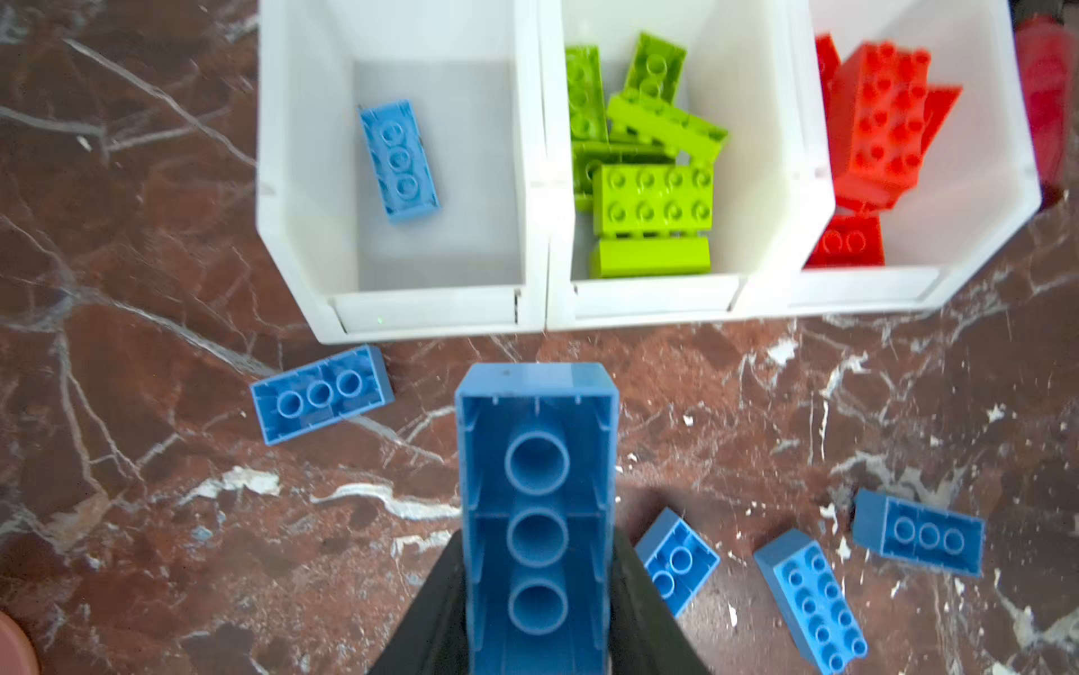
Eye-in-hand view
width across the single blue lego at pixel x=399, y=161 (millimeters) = 32
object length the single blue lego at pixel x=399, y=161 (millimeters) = 69
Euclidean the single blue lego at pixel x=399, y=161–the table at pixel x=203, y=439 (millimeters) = 191
